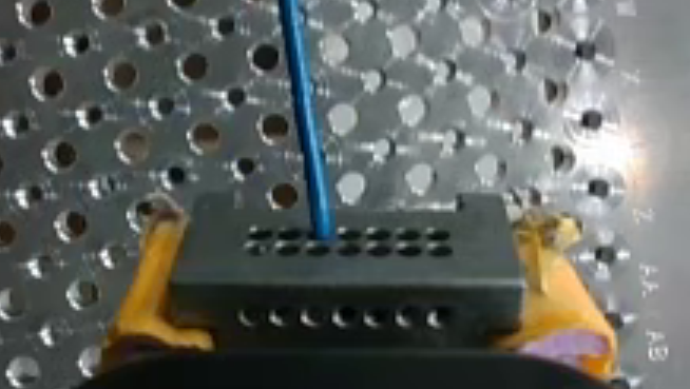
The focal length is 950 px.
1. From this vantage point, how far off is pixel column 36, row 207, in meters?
0.277 m
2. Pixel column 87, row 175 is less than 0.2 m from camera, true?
no
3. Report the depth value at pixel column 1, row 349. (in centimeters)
28.5 cm
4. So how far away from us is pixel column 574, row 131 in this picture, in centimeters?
28.8 cm
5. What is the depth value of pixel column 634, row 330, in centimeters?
29.5 cm
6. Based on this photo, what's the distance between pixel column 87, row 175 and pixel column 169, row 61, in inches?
1.6 in
